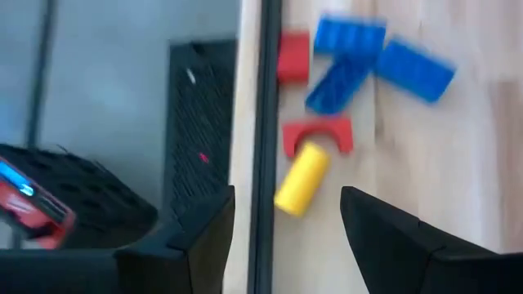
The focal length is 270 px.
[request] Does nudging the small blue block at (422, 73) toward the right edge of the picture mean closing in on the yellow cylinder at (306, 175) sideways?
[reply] No.
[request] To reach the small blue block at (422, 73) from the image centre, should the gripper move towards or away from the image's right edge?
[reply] Towards.
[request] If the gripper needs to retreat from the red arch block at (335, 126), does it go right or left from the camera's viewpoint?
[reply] Left.
